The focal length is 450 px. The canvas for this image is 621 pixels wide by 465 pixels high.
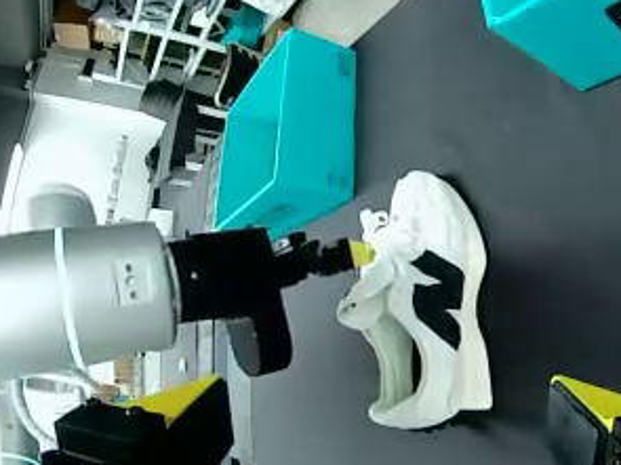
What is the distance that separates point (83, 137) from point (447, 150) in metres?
4.964

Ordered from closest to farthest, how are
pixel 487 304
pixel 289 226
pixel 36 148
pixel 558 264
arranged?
pixel 558 264, pixel 487 304, pixel 289 226, pixel 36 148

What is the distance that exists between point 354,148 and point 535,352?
18.28 inches

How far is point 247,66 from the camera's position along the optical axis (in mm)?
1828

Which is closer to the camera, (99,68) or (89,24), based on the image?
(89,24)

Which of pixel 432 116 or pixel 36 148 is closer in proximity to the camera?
pixel 432 116

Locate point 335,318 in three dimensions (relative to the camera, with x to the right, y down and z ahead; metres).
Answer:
(0.039, 0.142, 0.718)

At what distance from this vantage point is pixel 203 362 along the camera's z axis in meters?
1.548

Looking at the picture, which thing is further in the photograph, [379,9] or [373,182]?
[379,9]

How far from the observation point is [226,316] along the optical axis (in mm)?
322

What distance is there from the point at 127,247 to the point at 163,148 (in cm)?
423.2

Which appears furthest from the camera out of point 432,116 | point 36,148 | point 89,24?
point 36,148

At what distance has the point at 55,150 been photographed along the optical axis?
4.366 metres

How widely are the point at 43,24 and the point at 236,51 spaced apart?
409.3cm

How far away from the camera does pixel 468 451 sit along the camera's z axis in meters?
0.422

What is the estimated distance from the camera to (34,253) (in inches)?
9.87

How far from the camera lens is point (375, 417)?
15.48 inches

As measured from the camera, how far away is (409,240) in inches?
17.67

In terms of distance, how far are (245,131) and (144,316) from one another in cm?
83.5

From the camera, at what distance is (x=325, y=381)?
28.57 inches

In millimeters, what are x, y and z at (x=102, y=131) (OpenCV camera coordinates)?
(-2429, -1115, 4595)

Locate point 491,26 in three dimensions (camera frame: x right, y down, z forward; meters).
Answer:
(0.132, -0.158, 0.289)
